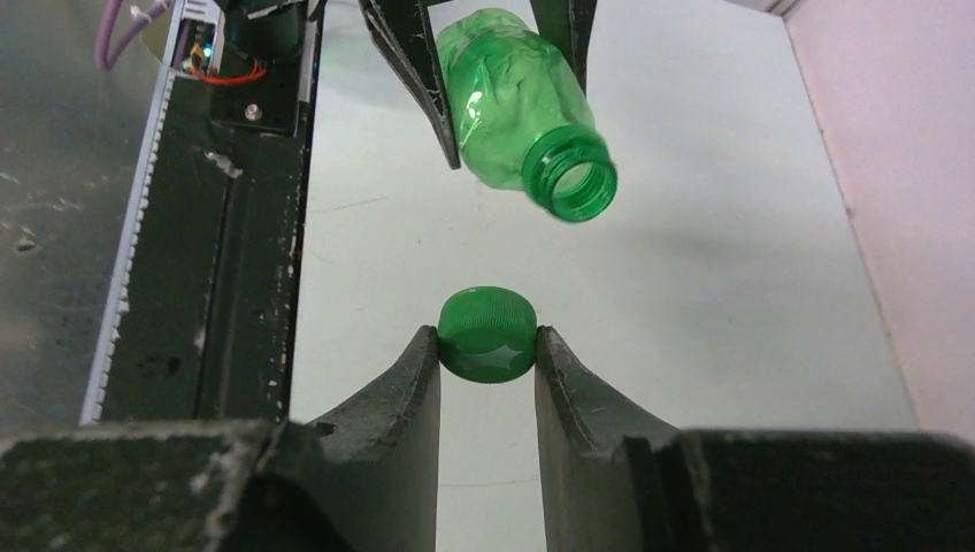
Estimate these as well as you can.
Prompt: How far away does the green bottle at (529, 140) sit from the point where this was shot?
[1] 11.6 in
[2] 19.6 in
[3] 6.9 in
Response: [3] 6.9 in

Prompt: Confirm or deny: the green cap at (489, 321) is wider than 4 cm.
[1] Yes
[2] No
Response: [2] No

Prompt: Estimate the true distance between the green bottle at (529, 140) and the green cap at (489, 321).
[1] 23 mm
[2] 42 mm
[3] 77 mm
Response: [3] 77 mm

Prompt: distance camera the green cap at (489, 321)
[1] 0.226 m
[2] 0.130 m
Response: [2] 0.130 m

